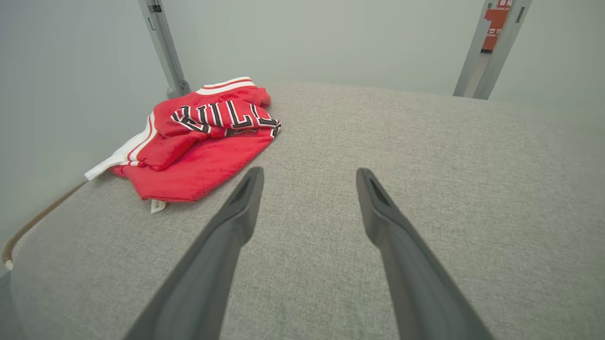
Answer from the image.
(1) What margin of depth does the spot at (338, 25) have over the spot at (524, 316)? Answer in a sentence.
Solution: The distance from the camera to the spot at (338, 25) exceeds that to the spot at (524, 316) by 50.9 centimeters.
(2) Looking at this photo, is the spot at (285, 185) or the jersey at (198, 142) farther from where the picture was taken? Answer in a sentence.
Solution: Of the spot at (285, 185) and the jersey at (198, 142), the camera is farther from the jersey at (198, 142).
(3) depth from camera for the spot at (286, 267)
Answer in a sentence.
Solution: The range from the camera to the spot at (286, 267) is 17.8 centimeters.
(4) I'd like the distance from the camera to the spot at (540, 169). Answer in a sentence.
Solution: The photo places the spot at (540, 169) at a depth of 23.5 centimeters.
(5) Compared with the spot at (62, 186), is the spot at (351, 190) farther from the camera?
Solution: no
